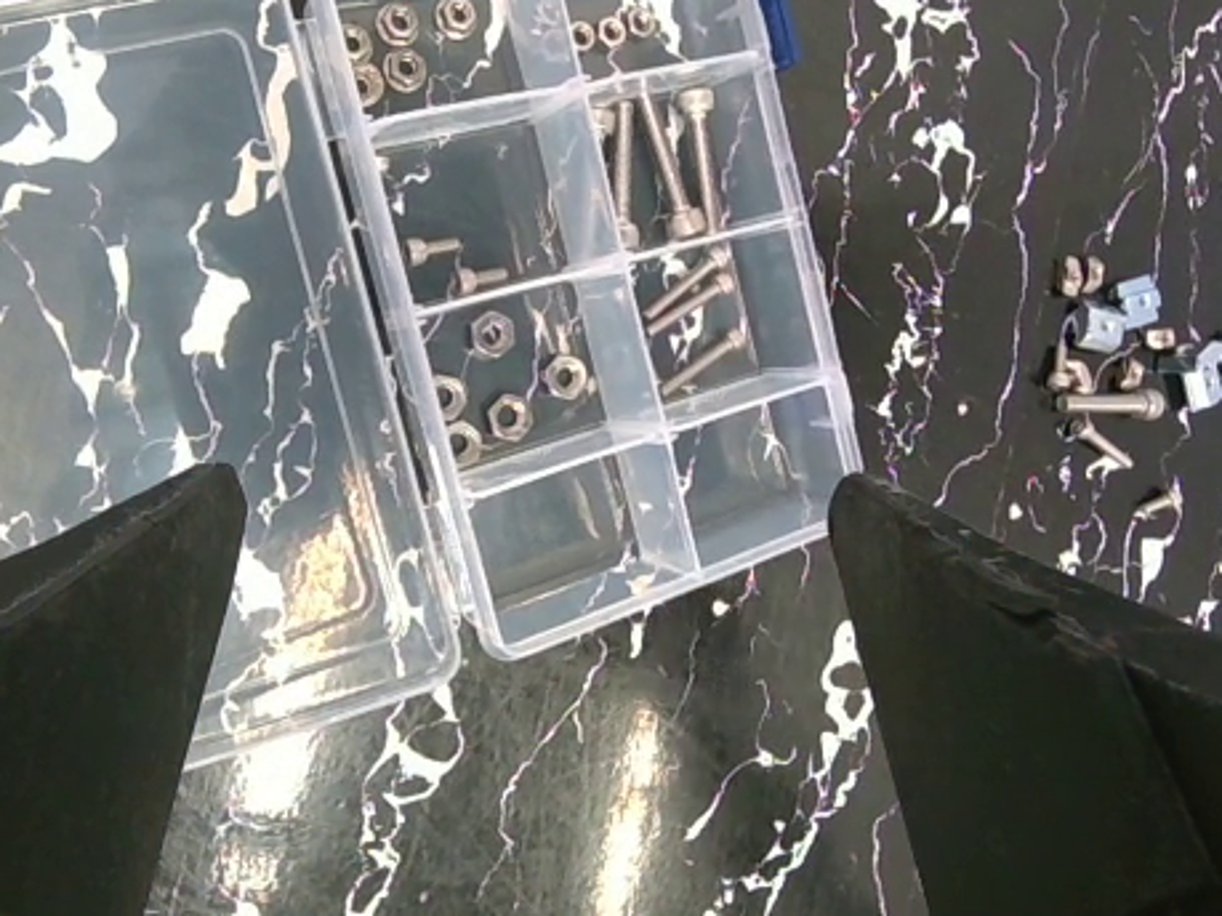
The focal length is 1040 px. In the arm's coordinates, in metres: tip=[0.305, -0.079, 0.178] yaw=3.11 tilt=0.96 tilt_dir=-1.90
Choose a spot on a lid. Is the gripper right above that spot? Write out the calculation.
Lid: pixel (46, 225)
Going straight down, the gripper lands at: (321, 451)
Offset right in the picture ≈ -0.075 m
Offset up in the picture ≈ 0.062 m
Picture right, in the arm's axes = (cos(yaw), sin(yaw)) = (cos(3.11), sin(3.11)) = (-1.000, 0.032)
Picture up, in the arm's axes = (-sin(yaw), cos(yaw)) = (-0.032, -1.000)
Move = offset right × picture right + offset up × picture up = -0.075 × (-1.000, 0.032) + 0.062 × (-0.032, -1.000) = (0.073, -0.064) m
Goal = tip + move = (0.305, -0.079) + (0.073, -0.064) = (0.378, -0.143) m
Length of the move = √(0.073² + (-0.064)²) = 0.097 m
Lined up (within 0.02 m)? 0.097 ≥ 0.02, so no
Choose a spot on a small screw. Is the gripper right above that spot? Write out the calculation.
Small screw: pixel (733, 339)
Going straight down, the gripper lands at: (321, 451)
Offset right in the picture ≈ 0.139 m
Offset up in the picture ≈ 0.038 m
Picture right, in the arm's axes = (cos(yaw), sin(yaw)) = (cos(3.11), sin(3.11)) = (-1.000, 0.032)
Picture up, in the arm's axes = (-sin(yaw), cos(yaw)) = (-0.032, -1.000)
Move = offset right × picture right + offset up × picture up = 0.139 × (-1.000, 0.032) + 0.038 × (-0.032, -1.000) = (-0.140, -0.034) m
Goal = tip + move = (0.305, -0.079) + (-0.140, -0.034) = (0.165, -0.113) m
Length of the move = √((-0.140)² + (-0.034)²) = 0.144 m
Lined up (within 0.02 m)? 0.144 ≥ 0.02, so no
